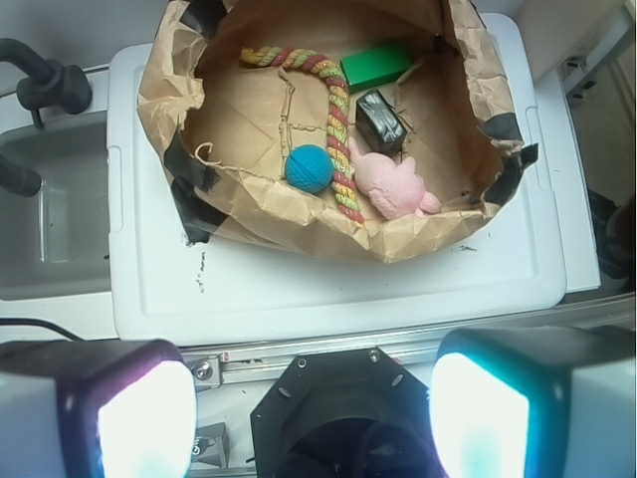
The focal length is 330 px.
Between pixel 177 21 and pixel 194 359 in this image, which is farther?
pixel 194 359

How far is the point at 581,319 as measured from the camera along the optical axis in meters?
0.275

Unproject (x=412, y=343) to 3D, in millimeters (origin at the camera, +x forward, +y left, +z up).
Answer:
(278, -94, -85)

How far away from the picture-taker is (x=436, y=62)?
29.4 cm

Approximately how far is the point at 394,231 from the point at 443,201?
11.4 cm

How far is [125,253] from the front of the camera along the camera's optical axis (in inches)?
11.53

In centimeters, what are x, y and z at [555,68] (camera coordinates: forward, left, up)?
(26.8, -22.6, 15.7)

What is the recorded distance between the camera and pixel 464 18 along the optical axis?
19.4 cm

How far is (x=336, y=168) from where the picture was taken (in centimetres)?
28.0

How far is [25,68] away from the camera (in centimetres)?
25.3

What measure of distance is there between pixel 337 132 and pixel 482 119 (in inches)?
4.79

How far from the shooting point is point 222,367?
28.0cm

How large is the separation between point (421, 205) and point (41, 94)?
0.357 meters

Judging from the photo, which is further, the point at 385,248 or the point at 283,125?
the point at 283,125

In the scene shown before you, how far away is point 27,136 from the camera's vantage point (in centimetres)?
31.6

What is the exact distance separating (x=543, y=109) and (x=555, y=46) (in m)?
0.058

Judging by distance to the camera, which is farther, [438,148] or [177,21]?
[438,148]

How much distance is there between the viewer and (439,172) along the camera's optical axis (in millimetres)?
291

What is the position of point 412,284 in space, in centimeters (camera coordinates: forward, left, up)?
(28.2, -9.5, -3.5)

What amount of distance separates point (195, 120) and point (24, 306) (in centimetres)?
24.4

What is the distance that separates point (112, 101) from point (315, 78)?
0.651 ft
